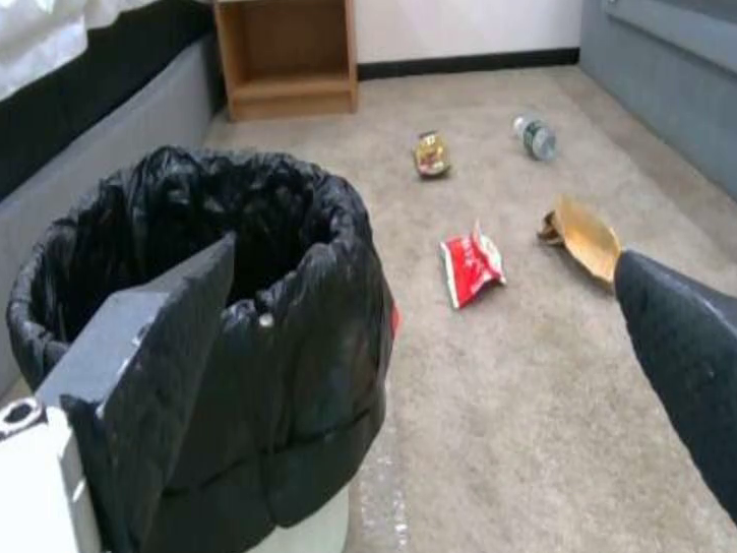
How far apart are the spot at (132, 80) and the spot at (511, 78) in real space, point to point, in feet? 4.1
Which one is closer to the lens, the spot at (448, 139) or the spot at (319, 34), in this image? spot at (448, 139)
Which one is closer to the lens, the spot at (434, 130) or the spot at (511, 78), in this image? spot at (434, 130)
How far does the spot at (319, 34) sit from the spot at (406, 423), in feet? 4.5
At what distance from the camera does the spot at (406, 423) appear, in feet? 2.1
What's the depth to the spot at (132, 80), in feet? 3.6
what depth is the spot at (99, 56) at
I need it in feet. 3.2
